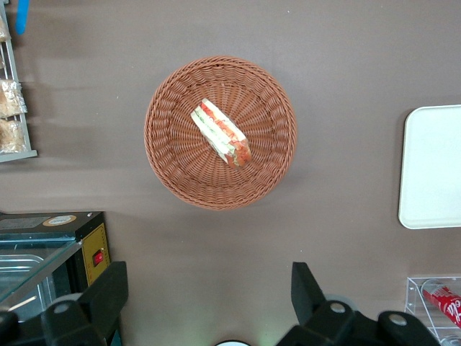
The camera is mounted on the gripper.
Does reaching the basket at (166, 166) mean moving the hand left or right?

left

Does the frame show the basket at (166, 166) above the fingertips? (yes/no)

yes

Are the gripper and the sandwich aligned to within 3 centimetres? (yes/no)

no

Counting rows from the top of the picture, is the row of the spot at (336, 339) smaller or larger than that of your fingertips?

larger

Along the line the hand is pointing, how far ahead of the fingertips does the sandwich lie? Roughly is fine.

~33 centimetres

